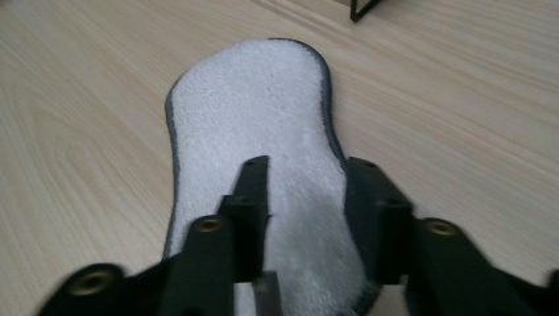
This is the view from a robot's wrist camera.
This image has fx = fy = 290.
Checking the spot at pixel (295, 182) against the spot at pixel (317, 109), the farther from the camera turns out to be the spot at pixel (317, 109).
